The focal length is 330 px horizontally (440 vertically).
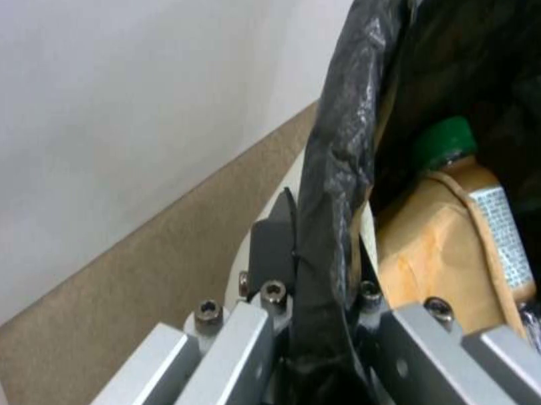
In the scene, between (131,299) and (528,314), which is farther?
(131,299)

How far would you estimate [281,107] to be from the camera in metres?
0.516

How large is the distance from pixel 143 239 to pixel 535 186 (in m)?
0.438

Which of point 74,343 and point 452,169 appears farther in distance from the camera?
point 74,343

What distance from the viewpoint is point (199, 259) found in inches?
18.58

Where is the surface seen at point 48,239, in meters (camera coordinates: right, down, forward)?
(-0.255, 0.032, 0.372)

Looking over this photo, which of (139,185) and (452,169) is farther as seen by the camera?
(139,185)

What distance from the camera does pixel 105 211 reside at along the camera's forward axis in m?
0.406

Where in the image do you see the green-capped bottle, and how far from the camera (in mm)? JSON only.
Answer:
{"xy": [447, 141], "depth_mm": 216}

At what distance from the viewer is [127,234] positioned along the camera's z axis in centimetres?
46.2

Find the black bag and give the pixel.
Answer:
[349,128]

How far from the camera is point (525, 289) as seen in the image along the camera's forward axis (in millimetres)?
195

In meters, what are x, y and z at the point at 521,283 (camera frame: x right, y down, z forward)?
(0.151, 0.037, 0.195)

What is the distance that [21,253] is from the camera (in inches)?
14.04

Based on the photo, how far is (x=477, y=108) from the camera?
0.694 feet

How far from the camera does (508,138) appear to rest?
0.210m

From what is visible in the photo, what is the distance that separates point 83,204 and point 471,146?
1.262ft

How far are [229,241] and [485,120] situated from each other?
0.349m

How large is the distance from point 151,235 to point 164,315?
8.9cm
